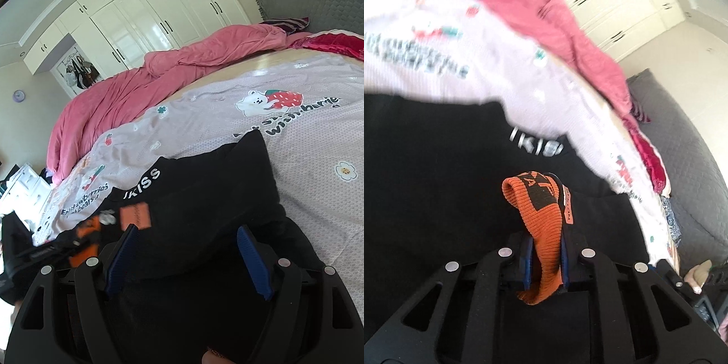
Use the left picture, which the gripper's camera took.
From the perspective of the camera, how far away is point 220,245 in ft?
0.497

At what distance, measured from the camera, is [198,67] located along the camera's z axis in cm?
81.8

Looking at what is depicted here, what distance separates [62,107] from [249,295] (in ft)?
11.378

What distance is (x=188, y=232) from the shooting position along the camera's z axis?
0.618 ft

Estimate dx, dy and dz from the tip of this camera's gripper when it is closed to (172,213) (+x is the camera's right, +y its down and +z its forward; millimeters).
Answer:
(-19, 3, 92)

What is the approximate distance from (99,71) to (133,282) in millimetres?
2794

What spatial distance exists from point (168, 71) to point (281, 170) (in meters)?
0.929

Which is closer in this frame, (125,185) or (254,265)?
(254,265)

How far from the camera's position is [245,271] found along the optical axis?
13.6cm

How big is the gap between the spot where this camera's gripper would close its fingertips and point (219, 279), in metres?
0.064

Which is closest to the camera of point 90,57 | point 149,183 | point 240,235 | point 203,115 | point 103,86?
point 240,235

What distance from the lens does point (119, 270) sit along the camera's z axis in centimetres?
7.6

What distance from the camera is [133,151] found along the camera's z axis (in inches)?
18.39

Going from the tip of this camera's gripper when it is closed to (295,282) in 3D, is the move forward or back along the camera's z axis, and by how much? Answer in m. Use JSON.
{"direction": "back", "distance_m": 0.075}

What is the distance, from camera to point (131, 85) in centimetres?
94.8

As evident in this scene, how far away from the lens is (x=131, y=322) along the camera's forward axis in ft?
0.471

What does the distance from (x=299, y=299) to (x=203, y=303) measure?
116 mm

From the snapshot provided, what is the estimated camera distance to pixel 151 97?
2.801 ft

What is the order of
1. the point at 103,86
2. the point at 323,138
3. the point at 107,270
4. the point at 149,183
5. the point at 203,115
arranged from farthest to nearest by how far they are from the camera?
the point at 103,86, the point at 203,115, the point at 149,183, the point at 323,138, the point at 107,270

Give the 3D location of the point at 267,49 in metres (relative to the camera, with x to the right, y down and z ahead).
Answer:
(0.495, -0.788, 0.698)

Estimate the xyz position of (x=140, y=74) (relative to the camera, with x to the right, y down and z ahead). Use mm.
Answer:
(-296, -741, 1001)

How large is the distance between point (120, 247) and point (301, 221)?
16.4 centimetres

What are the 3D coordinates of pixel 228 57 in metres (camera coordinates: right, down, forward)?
(0.257, -0.698, 0.752)

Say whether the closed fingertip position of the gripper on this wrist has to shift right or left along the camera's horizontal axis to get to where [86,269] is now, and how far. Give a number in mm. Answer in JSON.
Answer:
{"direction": "left", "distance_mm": 52}

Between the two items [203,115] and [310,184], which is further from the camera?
[203,115]

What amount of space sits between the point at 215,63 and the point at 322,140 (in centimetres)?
85.6
